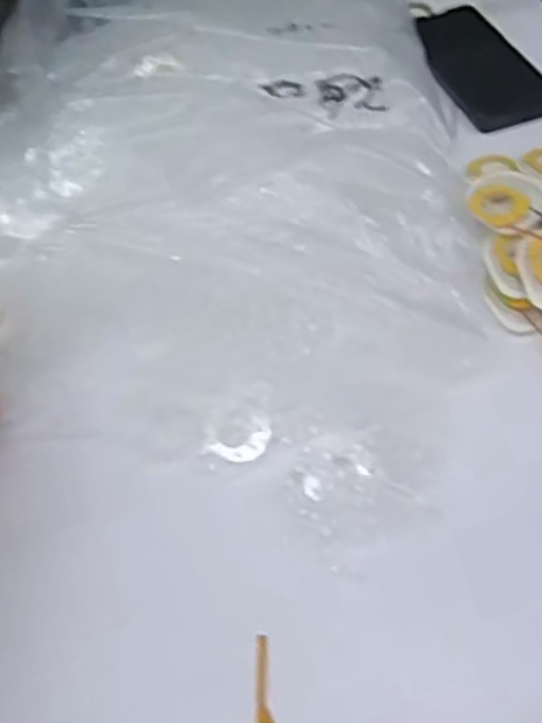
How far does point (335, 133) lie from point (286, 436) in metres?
0.201

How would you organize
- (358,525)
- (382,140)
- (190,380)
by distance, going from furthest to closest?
1. (382,140)
2. (190,380)
3. (358,525)

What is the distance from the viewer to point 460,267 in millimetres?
480

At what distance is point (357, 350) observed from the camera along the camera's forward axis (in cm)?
45.1

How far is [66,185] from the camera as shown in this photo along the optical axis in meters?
0.497

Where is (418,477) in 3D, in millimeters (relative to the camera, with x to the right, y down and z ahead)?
(80, 60, 417)

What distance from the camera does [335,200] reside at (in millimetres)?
458

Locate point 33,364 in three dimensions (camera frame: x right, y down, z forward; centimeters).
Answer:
(-13.7, -0.1, 46.1)

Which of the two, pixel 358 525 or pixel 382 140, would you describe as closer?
pixel 358 525

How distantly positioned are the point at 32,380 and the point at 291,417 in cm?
15.1

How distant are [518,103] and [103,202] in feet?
1.129

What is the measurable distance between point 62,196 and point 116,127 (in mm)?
57

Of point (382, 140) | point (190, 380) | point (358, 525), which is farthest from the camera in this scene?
point (382, 140)

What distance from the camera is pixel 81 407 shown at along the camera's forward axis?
0.450m

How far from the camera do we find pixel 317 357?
45.1 cm

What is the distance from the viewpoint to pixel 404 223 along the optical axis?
0.477 m

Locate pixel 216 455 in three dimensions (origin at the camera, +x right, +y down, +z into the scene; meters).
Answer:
(-0.029, 0.049, 0.436)

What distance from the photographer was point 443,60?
24.87 inches

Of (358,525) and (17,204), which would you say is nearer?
(358,525)

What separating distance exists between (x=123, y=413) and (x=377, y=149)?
0.780ft

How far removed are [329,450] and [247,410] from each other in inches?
2.05

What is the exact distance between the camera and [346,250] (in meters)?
0.457
